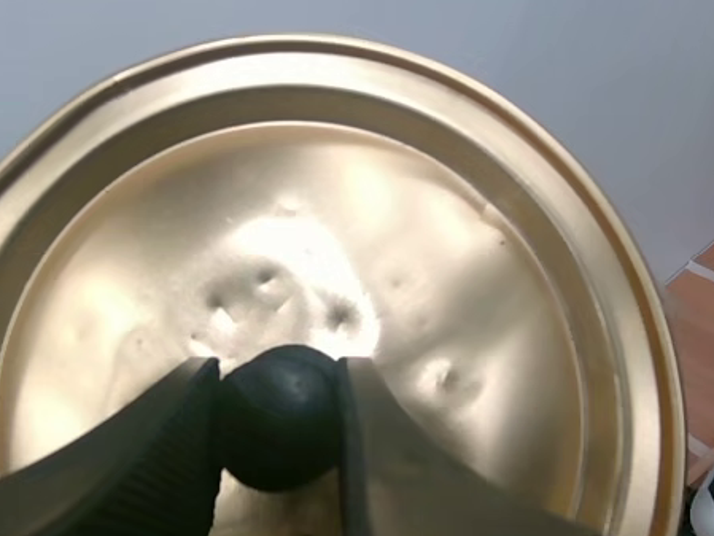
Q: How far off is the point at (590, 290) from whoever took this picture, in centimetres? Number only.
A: 13.9
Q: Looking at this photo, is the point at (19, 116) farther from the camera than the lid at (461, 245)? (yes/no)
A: Yes.
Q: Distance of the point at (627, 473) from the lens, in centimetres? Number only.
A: 13.4
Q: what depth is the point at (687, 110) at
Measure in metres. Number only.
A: 0.541
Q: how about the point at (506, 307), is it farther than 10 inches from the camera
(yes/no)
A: No.
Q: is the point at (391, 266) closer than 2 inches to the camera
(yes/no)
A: No.
